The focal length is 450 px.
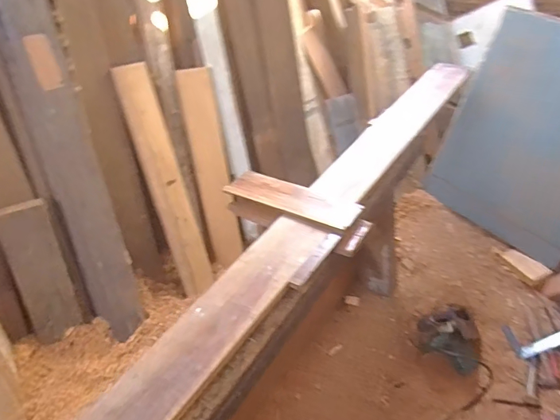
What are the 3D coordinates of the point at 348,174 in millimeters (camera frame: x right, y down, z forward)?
(200, -103, 1299)

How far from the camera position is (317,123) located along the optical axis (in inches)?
70.94

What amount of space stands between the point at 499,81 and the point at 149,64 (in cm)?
132.2

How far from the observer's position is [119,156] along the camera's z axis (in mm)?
1414

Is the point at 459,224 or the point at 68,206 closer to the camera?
the point at 68,206

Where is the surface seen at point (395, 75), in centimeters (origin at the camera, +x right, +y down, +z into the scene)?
(49.1, -56.6, 188.3)

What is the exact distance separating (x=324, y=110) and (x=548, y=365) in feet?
4.15

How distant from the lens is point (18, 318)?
130.5 centimetres

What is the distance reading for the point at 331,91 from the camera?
75.82 inches

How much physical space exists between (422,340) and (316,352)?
367mm

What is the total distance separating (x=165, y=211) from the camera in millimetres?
1480

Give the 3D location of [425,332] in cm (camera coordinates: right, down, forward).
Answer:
(49.8, 41.6, 149.1)

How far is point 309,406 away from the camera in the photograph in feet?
4.67

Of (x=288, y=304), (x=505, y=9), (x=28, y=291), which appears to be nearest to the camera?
(x=288, y=304)

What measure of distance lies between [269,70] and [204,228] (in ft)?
2.02

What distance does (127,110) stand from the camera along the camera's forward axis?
4.516ft

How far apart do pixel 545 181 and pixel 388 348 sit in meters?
0.88

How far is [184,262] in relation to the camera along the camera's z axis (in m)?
1.53

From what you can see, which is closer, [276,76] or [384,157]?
[384,157]

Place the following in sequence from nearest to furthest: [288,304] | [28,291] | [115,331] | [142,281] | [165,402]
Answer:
[165,402]
[288,304]
[28,291]
[115,331]
[142,281]

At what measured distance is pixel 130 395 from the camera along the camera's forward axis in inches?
32.59

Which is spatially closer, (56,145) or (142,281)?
(56,145)

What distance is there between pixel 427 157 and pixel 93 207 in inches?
55.74
